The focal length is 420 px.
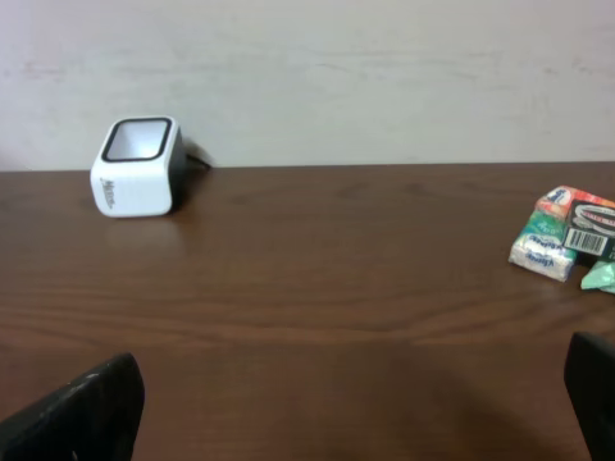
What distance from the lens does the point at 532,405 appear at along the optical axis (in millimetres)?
260

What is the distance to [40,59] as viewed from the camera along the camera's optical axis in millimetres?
569

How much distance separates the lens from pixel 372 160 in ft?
1.967

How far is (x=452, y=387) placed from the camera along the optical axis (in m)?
0.277

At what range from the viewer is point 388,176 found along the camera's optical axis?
22.49 inches

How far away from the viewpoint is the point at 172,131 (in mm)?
526

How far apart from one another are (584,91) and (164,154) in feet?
1.784

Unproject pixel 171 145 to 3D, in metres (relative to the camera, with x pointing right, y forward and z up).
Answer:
(-0.161, 0.510, 0.102)

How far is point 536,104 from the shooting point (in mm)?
535

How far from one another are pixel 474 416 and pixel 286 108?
17.53 inches

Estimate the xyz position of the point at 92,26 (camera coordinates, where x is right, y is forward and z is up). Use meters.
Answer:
(-0.268, 0.541, 0.257)

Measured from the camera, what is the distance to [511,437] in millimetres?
243

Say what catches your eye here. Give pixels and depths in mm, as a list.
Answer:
- white barcode scanner [136, 167]: 482 mm

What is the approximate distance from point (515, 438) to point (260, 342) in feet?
0.614

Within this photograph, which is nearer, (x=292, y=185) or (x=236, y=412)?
(x=236, y=412)

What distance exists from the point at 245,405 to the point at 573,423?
0.689ft

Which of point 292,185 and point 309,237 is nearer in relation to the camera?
point 309,237

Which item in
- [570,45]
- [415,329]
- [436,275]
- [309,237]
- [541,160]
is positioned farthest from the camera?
[541,160]
